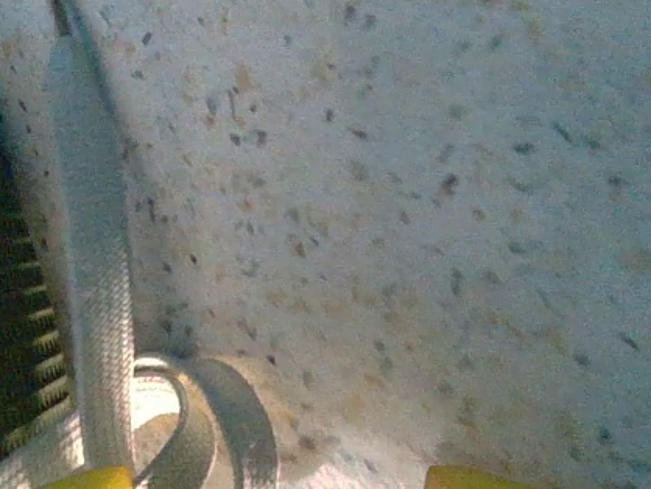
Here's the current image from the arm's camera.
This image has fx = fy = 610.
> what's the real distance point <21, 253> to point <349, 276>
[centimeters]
~6.3 cm
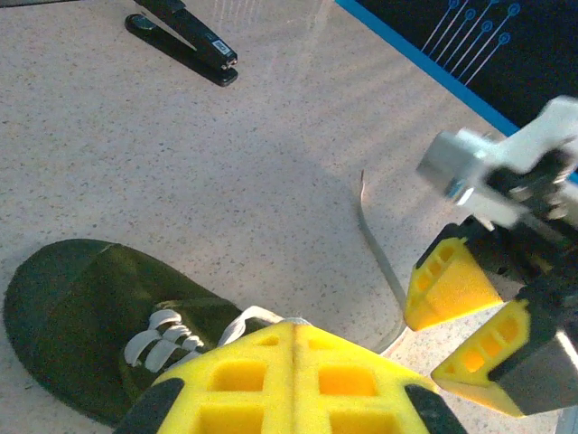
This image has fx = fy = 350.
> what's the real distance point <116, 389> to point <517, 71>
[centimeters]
~73.5 cm
